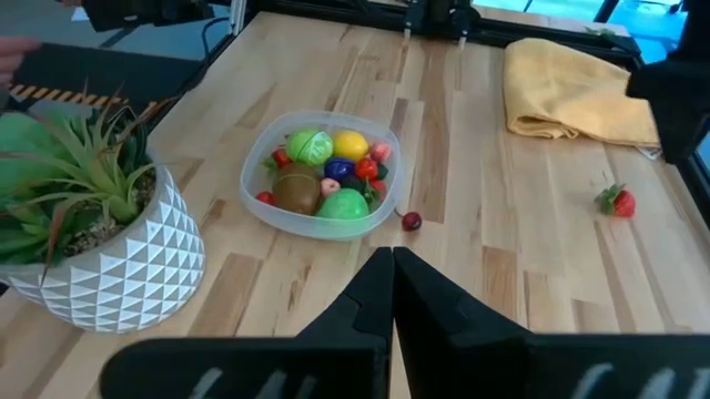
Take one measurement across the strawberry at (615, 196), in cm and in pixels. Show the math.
Physical size ≈ 3.6 cm
Opposite edges: (613, 215), (617, 185)
Size in pixels = √((617 − 613)² + (215 − 185)²) = 30 px
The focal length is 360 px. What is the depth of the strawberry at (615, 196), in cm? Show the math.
Distance = focal length × physical size / size in pixels = 360 × 3.6 / 30 = 43.2 cm
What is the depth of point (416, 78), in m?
0.60
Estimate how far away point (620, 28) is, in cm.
73.9
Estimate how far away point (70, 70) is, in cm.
185.7
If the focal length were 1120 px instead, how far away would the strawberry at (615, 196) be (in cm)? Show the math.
Distance = focal length × physical size / size in pixels = 1120 × 3.6 / 30 = 134.4 cm
